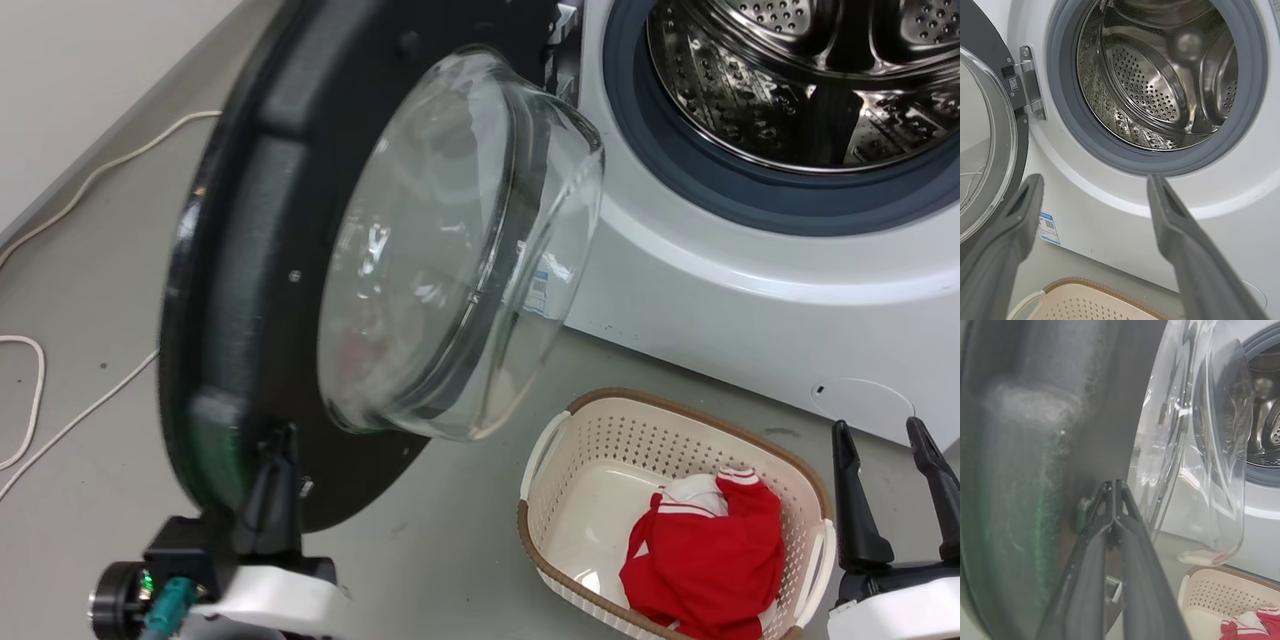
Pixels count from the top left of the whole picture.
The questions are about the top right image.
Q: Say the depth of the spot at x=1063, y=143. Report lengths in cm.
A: In camera coordinates, the spot at x=1063, y=143 has a depth of 54.9 cm.
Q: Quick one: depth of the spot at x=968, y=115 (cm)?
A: Seen from the camera, the spot at x=968, y=115 lies at a depth of 41.4 cm.
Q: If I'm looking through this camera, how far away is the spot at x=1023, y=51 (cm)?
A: The range from the camera to the spot at x=1023, y=51 is 47.3 cm.
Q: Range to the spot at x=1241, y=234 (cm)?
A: The z-distance from the camera to the spot at x=1241, y=234 is 44.7 cm.
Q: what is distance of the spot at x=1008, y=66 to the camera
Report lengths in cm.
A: The distance between the camera and the spot at x=1008, y=66 comes out to 44.6 cm.
